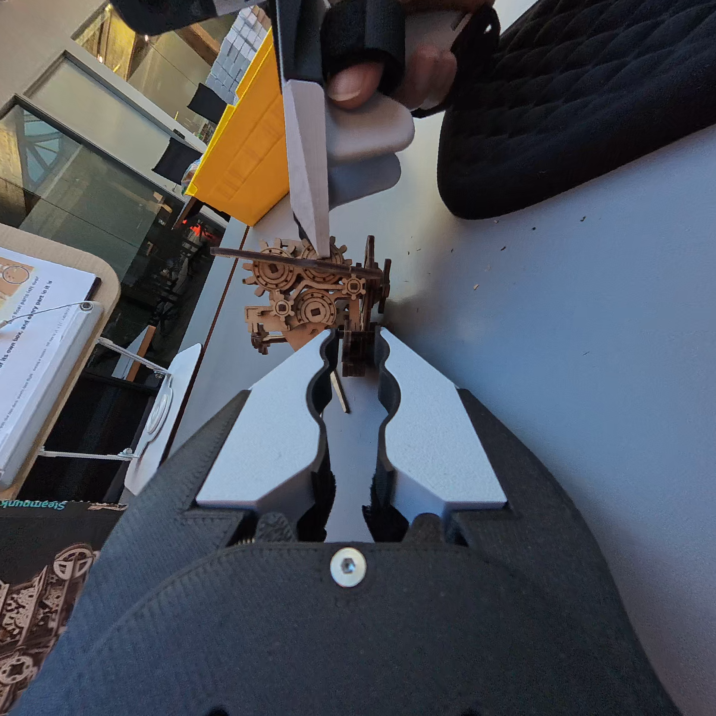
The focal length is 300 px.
### Based on this photo, what's the distance between the spot at pixel (239, 274) and the spot at pixel (170, 92)?
(1) 606.7 centimeters
(2) 1251.7 centimeters
(3) 2582.2 centimeters
1

### distance camera the spot at pixel (65, 0)
(1) 364.9 centimeters
(2) 579.4 centimeters
(3) 1460.0 centimeters
(4) 919.7 centimeters
1

### Work out how far the spot at pixel (484, 81) is from the camera's viewpoint.
(1) 17.0 centimeters
(2) 27.8 centimeters
(3) 45.5 centimeters
(4) 10.4 centimeters
1

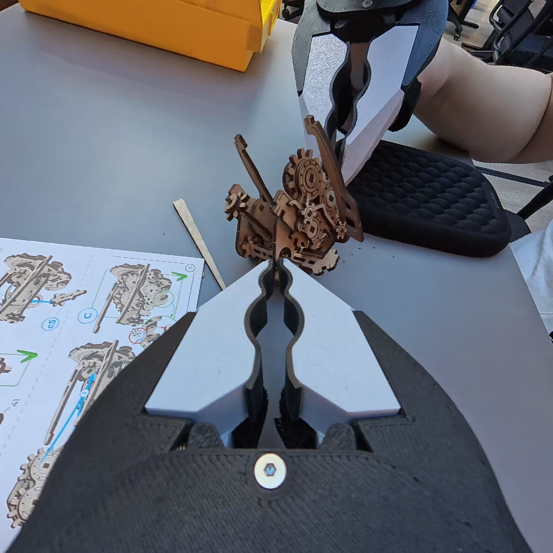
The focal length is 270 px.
### Based on this photo, what's the distance between the spot at pixel (248, 91) and the spot at pixel (455, 385)?
(1) 36.3 centimeters
(2) 64.5 centimeters
1

### distance camera the spot at pixel (544, 360)
(1) 8.0 centimeters
(2) 19.7 centimeters
(3) 31.1 centimeters
(4) 12.5 centimeters
2

### Work out how far the spot at pixel (301, 266) is from the camera's viewpoint.
(1) 3.3 centimeters
(2) 7.3 centimeters
(3) 34.1 centimeters
(4) 15.7 centimeters
4

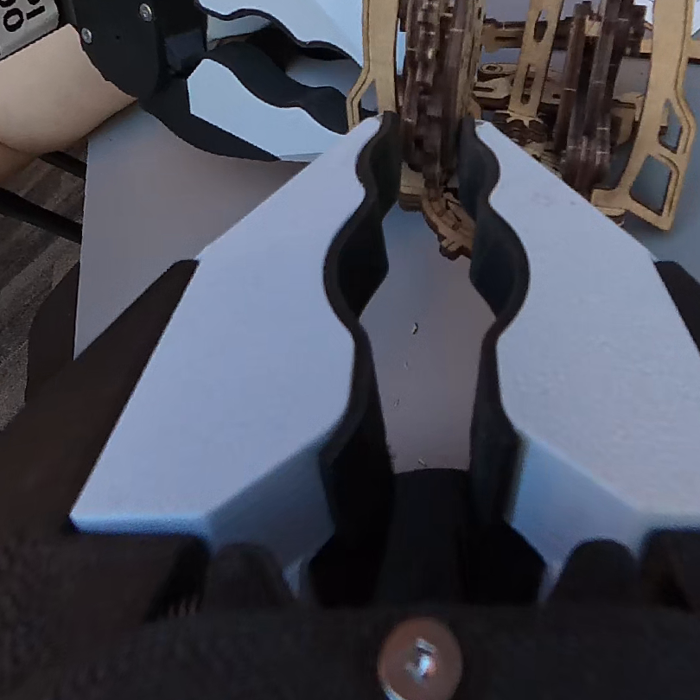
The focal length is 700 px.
### Based on this photo, what's the distance between the spot at pixel (121, 375) and the spot at pixel (607, 466)?
(1) 9.2 centimeters
(2) 5.3 centimeters
2

### distance camera the spot at pixel (607, 466)
(1) 7.0 centimeters
(2) 4.2 centimeters
1

### Work out how far the spot at pixel (121, 375) is from the camera's viewpoint.
(1) 4.2 centimeters
(2) 8.4 centimeters
(3) 6.0 centimeters
2

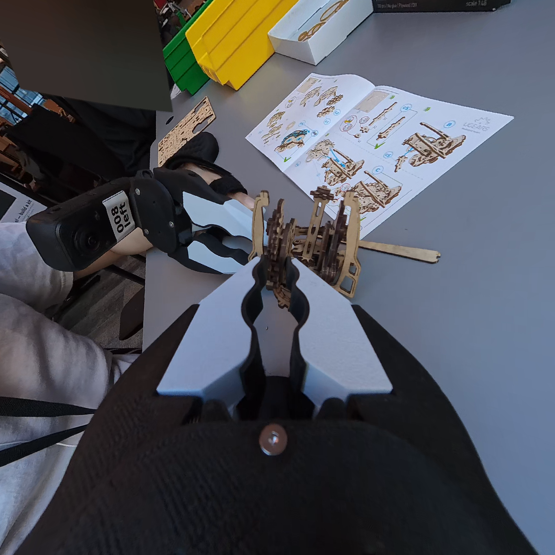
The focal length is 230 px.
### Based on this photo, what's the distance between the spot at pixel (375, 208) and the spot at pixel (0, 487)?
(1) 4.1 centimeters
(2) 18.8 centimeters
(3) 8.8 centimeters
(4) 40.1 centimeters
4

### distance camera the spot at pixel (423, 325)
(1) 14.8 centimeters
(2) 27.5 centimeters
1

### Work out how far the spot at pixel (142, 244) is from the camera's viewpoint.
(1) 8.2 centimeters
(2) 22.5 centimeters
(3) 37.3 centimeters
(4) 13.5 centimeters
3

